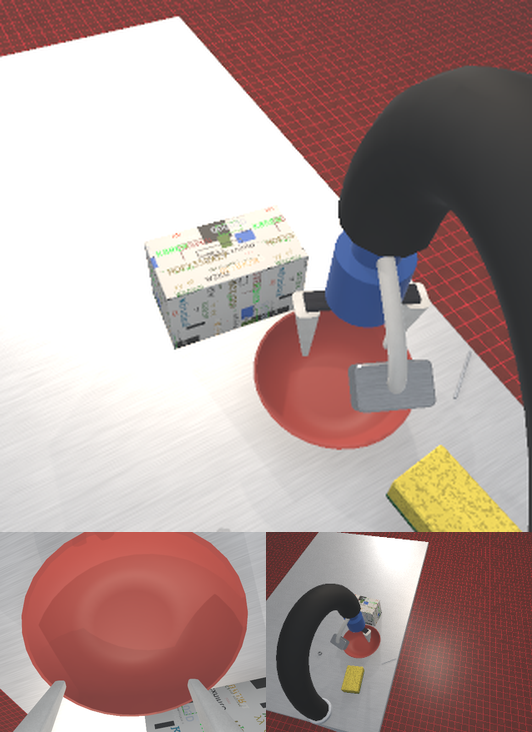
Assess if the surface at (144, 596) is at a larger distance from the camera than the surface at (127, 714). -> No
camera to the bowl at (134, 618) distance pls
No need to be exact. -> 163 mm
depth check: the surface at (241, 559) beyond the surface at (145, 647)? -> No
Along the viewing direction, how far away is the surface at (127, 576)? No need to be exact. -> 144 mm
How far does the surface at (215, 649) lie from the point of view of this shot? No need to be exact. -> 161 mm
